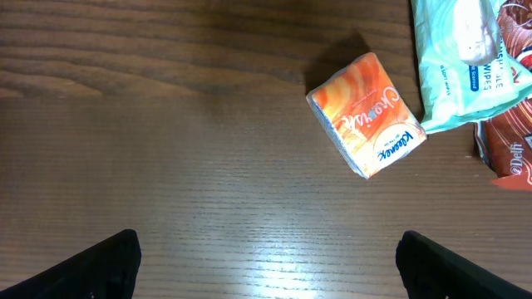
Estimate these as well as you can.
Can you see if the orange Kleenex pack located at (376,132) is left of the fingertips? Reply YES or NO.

NO

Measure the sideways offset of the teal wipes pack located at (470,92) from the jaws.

136 mm right, more or less.

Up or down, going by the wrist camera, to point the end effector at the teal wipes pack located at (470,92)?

Should be up.

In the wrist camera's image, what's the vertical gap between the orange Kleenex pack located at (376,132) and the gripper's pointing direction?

Looks like 3 mm up.

